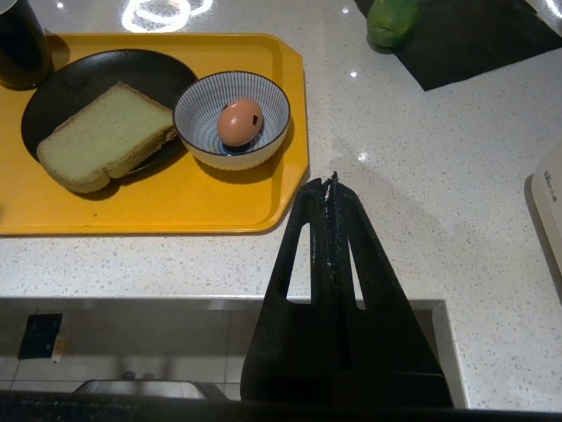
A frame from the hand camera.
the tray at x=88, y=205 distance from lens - 388 millimetres
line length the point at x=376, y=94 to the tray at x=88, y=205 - 348 millimetres
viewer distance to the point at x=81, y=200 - 391 millimetres
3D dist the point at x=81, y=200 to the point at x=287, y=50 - 296 millimetres
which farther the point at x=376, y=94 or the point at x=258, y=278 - The point at x=376, y=94
